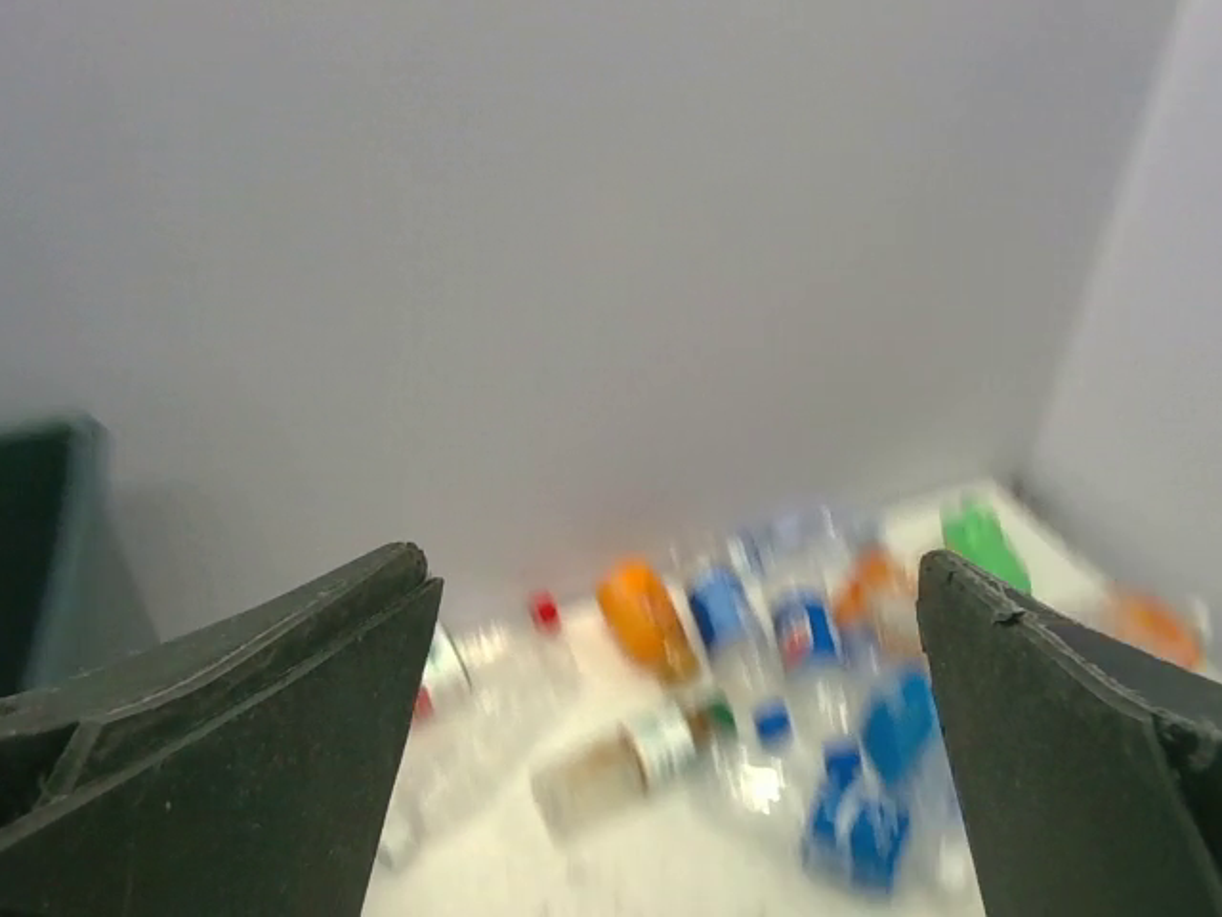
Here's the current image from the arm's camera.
(1) Is the blue cap at (902,717) sitting left or right of the squashed orange bottle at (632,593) in the photo?
Solution: right
(2) Hey, can you tell me if the squashed orange bottle is wider than 2 cm? Reply YES or NO.
Solution: YES
